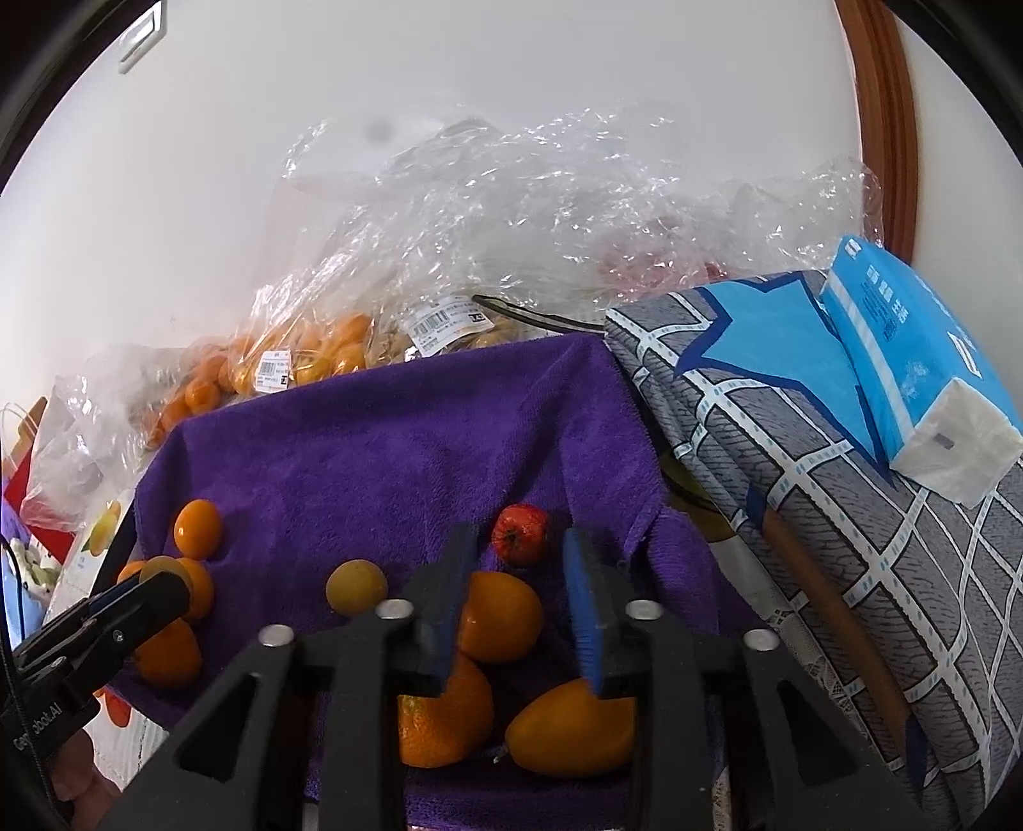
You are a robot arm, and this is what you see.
Before I do anything, I need to know how wide the small red fruit at (521, 536) is. Round it.
0.02 metres

Find the depth of the small red fruit at (521, 536). Round it.
0.14 metres

the towel at (383, 447) vs the grey checked cloth at (799, 479), which is further away
the towel

